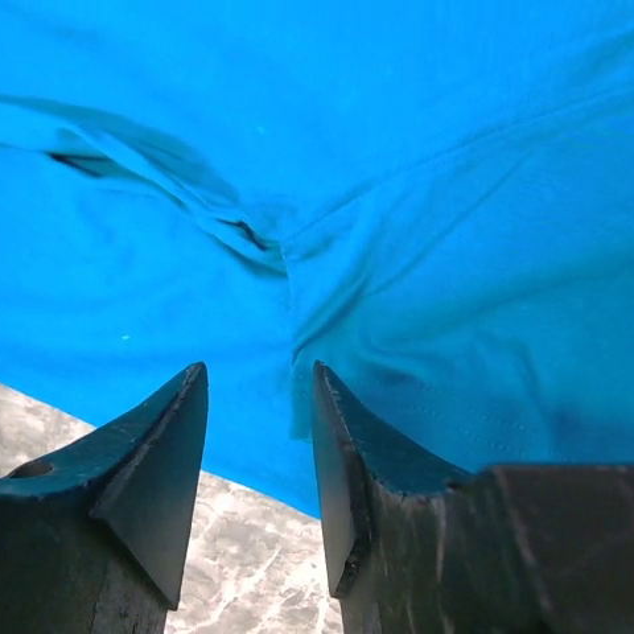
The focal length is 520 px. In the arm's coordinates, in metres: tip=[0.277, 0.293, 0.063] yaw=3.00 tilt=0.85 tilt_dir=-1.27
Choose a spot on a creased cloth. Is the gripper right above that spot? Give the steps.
Creased cloth: pixel (371, 159)
Spot straight below the gripper: (320, 348)
Offset right in the picture ≈ 0.018 m
Offset up in the picture ≈ 0.067 m
Picture right, in the arm's axes = (cos(yaw), sin(yaw)) = (cos(3.00), sin(3.00)) = (-0.990, 0.141)
Picture up, in the arm's axes = (-sin(yaw), cos(yaw)) = (-0.141, -0.990)
Move = offset right × picture right + offset up × picture up = 0.018 × (-0.990, 0.141) + 0.067 × (-0.141, -0.990) = (-0.027, -0.064) m
New position = tip + move = (0.277, 0.293) + (-0.027, -0.064) = (0.250, 0.229) m
Length of the move = √((-0.027)² + (-0.064)²) = 0.069 m
Lined up (within 0.02 m)? 0.069 ≥ 0.02, so no
